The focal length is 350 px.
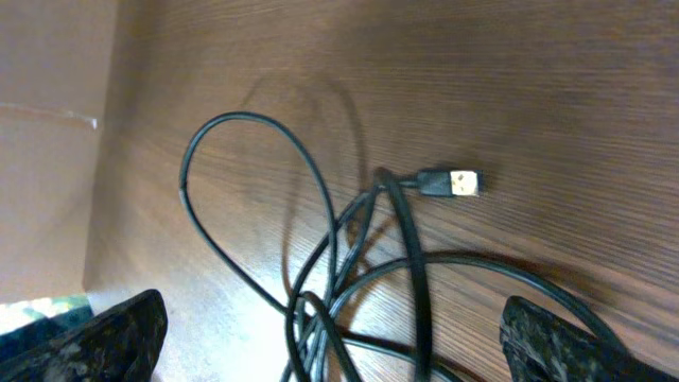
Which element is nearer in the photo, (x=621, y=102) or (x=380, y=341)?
(x=621, y=102)

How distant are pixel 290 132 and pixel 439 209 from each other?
0.138 meters

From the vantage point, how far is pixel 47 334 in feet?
2.646

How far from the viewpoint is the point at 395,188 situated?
0.203 m

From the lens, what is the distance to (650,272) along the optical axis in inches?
4.89

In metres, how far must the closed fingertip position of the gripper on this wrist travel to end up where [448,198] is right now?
0.109

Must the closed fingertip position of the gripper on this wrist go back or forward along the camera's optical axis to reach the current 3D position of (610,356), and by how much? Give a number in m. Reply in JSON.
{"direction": "back", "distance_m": 0.033}

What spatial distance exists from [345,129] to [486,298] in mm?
135

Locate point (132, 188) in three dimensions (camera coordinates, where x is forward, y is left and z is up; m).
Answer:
(0.569, 0.340, 0.002)

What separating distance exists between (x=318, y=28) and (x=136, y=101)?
18.22 inches

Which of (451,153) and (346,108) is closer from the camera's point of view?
(451,153)

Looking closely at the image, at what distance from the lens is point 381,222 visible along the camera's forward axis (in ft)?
0.690

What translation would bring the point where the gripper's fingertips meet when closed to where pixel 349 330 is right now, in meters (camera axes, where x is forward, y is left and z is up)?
(0.128, -0.009, -0.056)

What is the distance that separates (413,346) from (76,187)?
85.2 centimetres

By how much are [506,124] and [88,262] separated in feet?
2.968

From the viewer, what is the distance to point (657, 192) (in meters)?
0.125

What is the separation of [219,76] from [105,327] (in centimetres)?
34.9

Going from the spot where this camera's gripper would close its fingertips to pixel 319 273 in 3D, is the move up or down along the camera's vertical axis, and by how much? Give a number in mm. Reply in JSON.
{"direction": "down", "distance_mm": 25}

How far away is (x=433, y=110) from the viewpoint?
191mm

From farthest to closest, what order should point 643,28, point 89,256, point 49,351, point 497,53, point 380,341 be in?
point 89,256, point 380,341, point 497,53, point 643,28, point 49,351

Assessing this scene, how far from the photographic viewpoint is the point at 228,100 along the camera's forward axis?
357mm

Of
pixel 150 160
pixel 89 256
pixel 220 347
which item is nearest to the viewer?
pixel 220 347

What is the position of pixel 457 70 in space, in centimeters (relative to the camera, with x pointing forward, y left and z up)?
(18.2, -6.4, 6.3)

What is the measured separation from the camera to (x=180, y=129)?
440 mm

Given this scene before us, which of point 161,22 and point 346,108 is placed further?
point 161,22

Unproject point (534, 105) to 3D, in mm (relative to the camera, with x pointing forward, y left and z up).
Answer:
(155, -89, 38)

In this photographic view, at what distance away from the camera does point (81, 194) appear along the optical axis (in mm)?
771
